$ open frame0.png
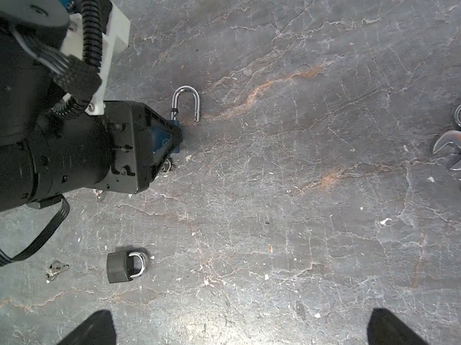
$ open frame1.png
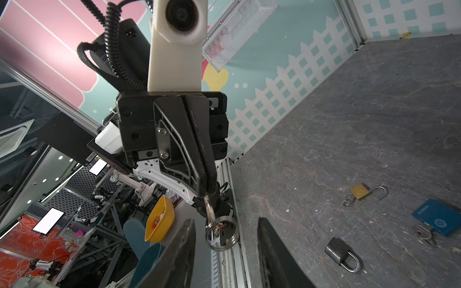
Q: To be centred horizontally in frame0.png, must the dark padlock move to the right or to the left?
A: right
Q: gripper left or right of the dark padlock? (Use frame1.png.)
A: left
